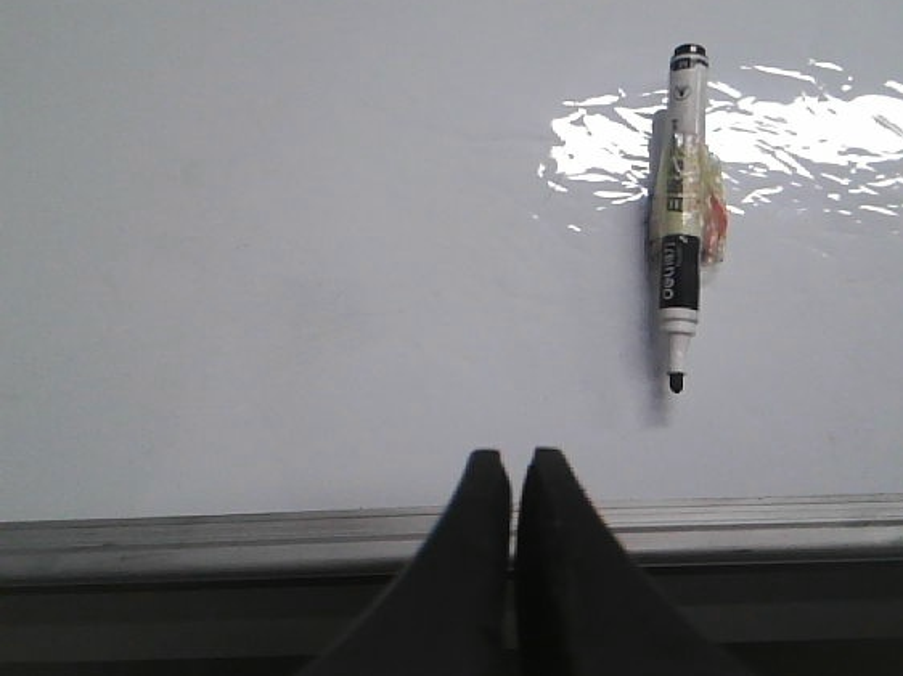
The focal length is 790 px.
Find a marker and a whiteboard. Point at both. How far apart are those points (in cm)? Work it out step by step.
Marker: pixel (677, 207), depth ≈ 29.5 cm
Whiteboard: pixel (323, 172), depth ≈ 32.9 cm
Gap across the image ≈ 14.1 cm
Depth gap = 32.9 − 29.5 = 3.4 cm
Total distance = √(gap across the image² + depth gap²) = √(14.1² + 3.4²) = 14.5 cm
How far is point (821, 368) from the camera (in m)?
0.303
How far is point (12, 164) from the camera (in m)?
0.330
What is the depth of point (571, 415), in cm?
29.6
